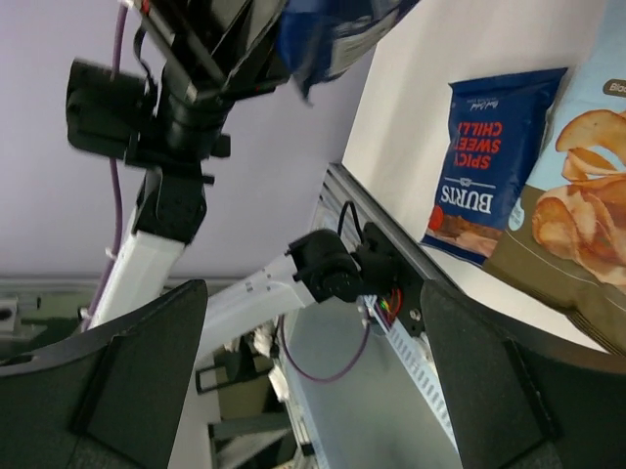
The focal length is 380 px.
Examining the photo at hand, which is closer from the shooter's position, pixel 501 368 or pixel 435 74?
pixel 501 368

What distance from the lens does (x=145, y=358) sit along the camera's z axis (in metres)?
0.097

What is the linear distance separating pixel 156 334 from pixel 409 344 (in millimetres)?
460

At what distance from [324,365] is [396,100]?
50.9cm

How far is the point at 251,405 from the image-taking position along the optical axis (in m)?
2.634

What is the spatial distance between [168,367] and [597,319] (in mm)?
283

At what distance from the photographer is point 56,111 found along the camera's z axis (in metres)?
0.584

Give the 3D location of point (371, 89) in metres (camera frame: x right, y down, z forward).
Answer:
(0.092, -0.254, 0.648)

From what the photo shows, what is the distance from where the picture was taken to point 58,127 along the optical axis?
596 mm

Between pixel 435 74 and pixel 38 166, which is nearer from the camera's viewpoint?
pixel 435 74

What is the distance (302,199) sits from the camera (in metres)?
0.812

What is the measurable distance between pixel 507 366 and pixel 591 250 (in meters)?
0.211

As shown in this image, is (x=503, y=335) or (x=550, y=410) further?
(x=503, y=335)

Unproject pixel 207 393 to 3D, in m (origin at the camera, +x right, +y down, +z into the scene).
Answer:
(-0.709, 1.006, 2.478)

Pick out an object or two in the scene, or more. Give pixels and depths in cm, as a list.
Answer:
- Cassava bag [577,264]: 25.5 cm
- metal rail [411,362]: 51.0 cm

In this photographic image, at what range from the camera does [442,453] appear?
1.469 ft

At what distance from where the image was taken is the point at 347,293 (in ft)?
1.606

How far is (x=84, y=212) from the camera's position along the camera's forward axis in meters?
0.682
